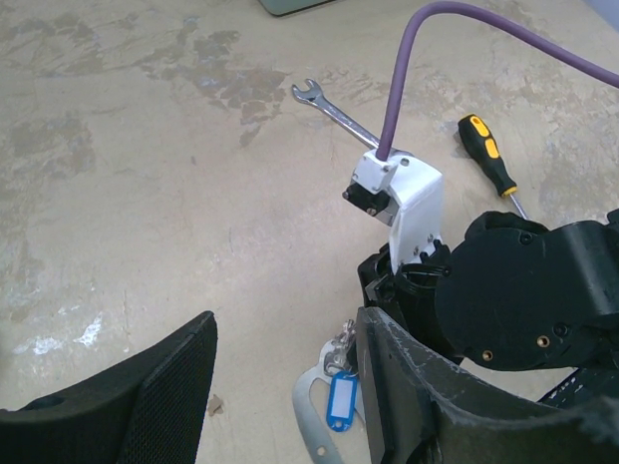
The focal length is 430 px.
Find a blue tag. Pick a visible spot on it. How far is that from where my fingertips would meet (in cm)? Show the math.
Where the fingertips would meet: pixel (292, 313), depth: about 14.8 cm
Blue tag: pixel (342, 388), depth: about 36.2 cm
Ahead = object depth - fingertip depth = 36.2 - 14.8 = 21.4 cm
Right of the fingertips: about 3.1 cm
Down from the fingertips: about 9.9 cm
Total distance = sqrt(ahead^2 + right^2 + down^2) = sqrt(21.4^2 + 3.1^2 + 9.9^2) = 23.8 cm
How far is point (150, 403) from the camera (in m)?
0.083
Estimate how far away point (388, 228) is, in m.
0.438
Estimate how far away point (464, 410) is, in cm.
6.5
